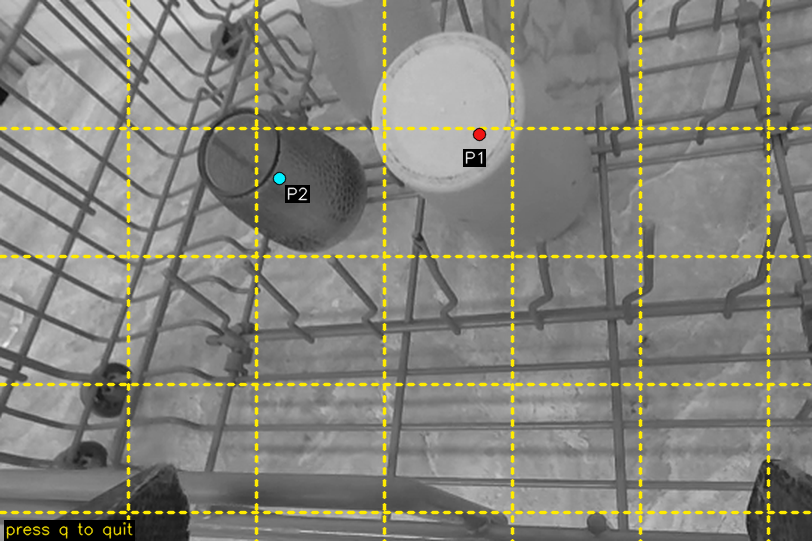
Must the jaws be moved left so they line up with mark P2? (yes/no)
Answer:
yes
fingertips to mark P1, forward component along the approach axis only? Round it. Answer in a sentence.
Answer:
Along the tool axis, mark P1 sits beyond the tool tip by 14 centimetres.
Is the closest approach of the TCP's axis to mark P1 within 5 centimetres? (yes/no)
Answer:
yes
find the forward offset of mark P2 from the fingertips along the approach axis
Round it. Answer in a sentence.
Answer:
Ignoring sideways offset, mark P2 is ahead of the fingertips along the gripper's pointing direction by 22 centimetres.
